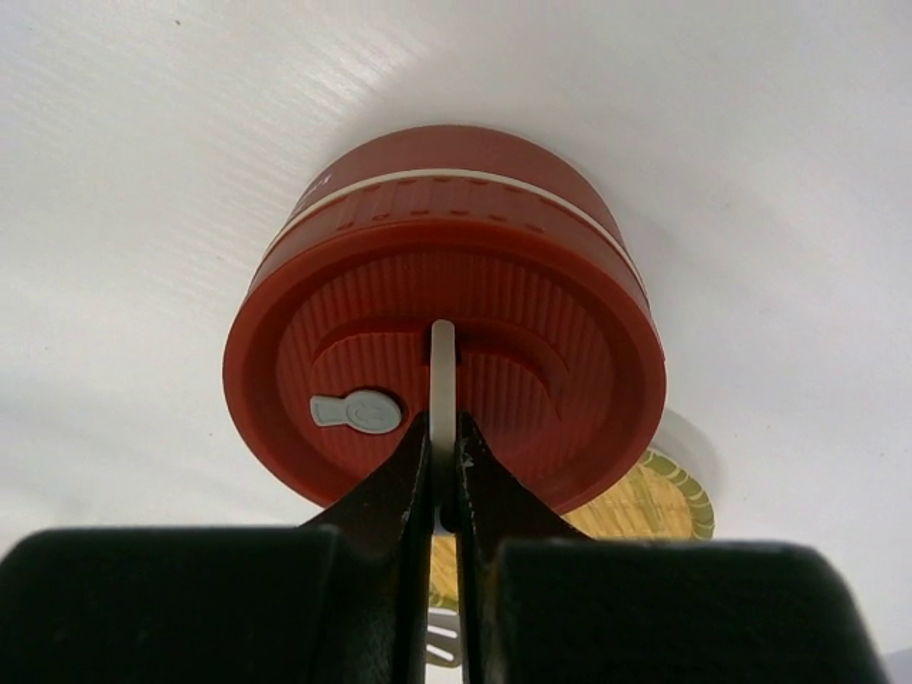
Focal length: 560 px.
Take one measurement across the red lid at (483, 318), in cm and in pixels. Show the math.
True size ≈ 9.6 cm
Edge pixels: (240, 311), (651, 323)
Size in pixels = √((651 − 240)² + (323 − 311)²) = 411 px
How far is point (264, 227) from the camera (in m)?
0.185
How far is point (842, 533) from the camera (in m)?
0.293
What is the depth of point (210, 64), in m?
0.151
